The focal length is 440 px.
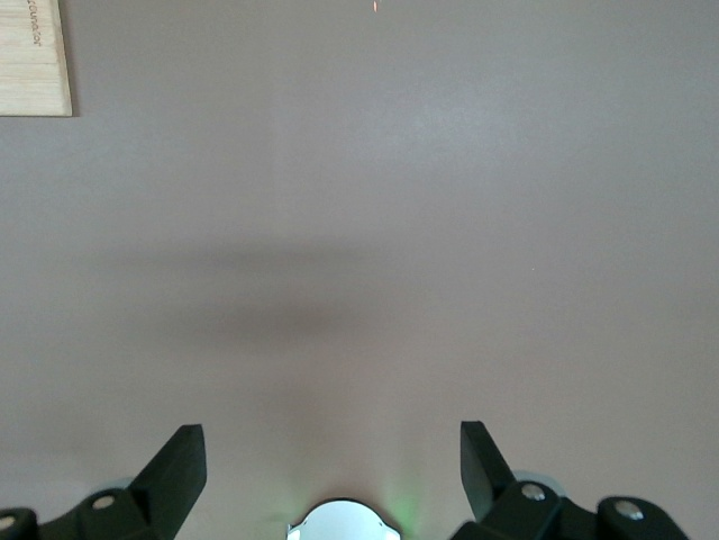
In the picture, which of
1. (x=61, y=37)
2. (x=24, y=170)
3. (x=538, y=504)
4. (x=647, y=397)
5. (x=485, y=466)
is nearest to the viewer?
(x=538, y=504)

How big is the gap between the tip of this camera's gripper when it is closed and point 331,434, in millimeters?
558

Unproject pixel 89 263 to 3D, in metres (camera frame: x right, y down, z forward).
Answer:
(-0.403, -0.012, 0.636)

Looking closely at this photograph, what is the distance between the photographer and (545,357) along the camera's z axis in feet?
2.128

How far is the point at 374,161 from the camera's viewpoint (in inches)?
23.54

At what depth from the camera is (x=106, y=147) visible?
60.3 centimetres

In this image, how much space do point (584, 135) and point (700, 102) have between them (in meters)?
0.152

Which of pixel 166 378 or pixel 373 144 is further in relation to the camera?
pixel 166 378

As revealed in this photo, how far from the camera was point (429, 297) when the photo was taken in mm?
635

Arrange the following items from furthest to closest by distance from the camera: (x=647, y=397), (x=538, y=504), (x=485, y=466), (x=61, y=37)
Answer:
(x=647, y=397) → (x=61, y=37) → (x=485, y=466) → (x=538, y=504)

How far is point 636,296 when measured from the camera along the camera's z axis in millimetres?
626

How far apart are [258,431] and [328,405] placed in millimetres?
121

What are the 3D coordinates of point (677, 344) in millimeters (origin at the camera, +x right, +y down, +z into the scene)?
(468, 108, 639)

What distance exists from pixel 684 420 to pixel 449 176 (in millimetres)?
524

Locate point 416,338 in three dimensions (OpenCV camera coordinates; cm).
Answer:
(8.0, 9.9, 64.8)

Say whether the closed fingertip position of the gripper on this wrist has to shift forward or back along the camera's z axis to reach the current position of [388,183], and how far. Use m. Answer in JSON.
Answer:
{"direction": "forward", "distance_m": 0.440}

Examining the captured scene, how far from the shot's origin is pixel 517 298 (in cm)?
63.2

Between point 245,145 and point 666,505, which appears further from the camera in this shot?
point 666,505

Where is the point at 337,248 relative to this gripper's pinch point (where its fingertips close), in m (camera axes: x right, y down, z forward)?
(-0.025, -0.094, 0.460)

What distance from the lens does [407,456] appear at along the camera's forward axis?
2.261 ft

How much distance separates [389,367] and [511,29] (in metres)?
0.493

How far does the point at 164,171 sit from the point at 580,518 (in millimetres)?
635

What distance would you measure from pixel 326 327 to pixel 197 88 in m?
0.378

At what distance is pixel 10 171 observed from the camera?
0.612m

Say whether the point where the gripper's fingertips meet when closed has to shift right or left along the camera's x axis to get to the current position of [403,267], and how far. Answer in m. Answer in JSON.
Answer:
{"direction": "right", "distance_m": 0.070}

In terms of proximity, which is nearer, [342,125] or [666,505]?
[342,125]

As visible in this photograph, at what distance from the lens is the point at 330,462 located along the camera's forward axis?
2.280 ft
